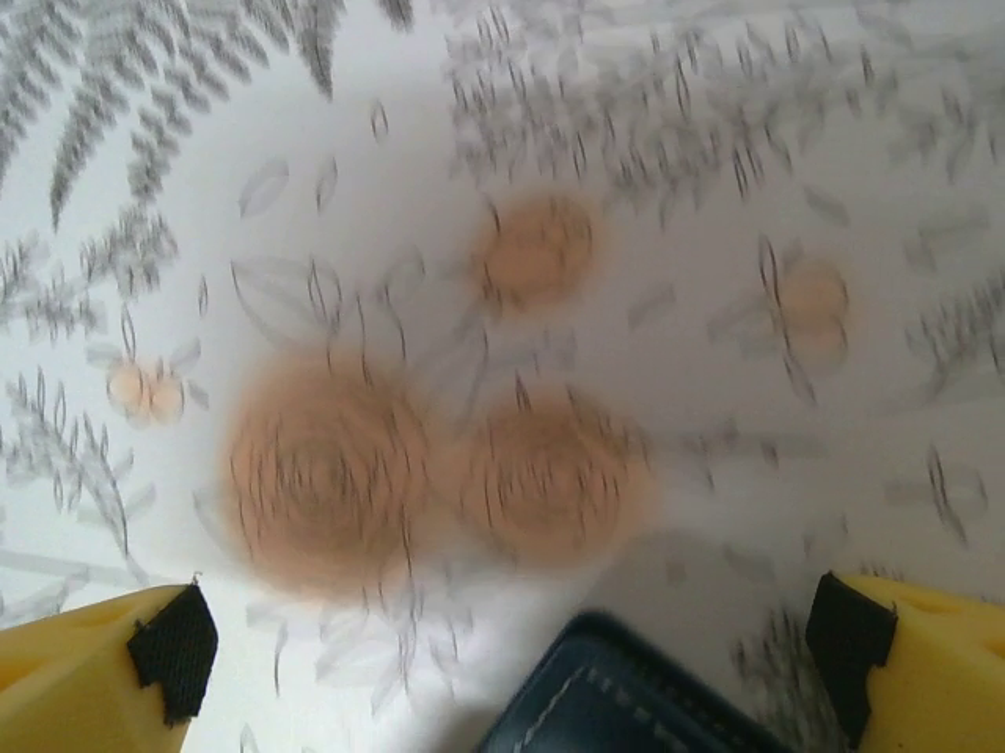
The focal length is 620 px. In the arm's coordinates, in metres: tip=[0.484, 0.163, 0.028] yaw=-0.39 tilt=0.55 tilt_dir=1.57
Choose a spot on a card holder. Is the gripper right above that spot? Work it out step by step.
Card holder: pixel (628, 703)
Where the gripper would land: (529, 589)
Gap right in the picture ~ 0.017 m
Gap up in the picture ~ -0.015 m
Picture right, in the arm's axes = (cos(yaw), sin(yaw)) = (cos(-0.39), sin(-0.39)) = (0.925, -0.380)
Picture up, in the arm's axes = (-sin(yaw), cos(yaw)) = (0.380, 0.925)
Move = gap right * picture right + gap up * picture up = 0.017 * (0.925, -0.380) + (-0.015) * (0.380, 0.925) = (0.010, -0.020) m
Target = tip + move = (0.484, 0.163) + (0.010, -0.020) = (0.494, 0.143) m
Distance to move = sqrt(0.010**2 + (-0.020)**2) = 0.022 m
Lined up (within 0.02 m)? 0.022 >= 0.02, so no
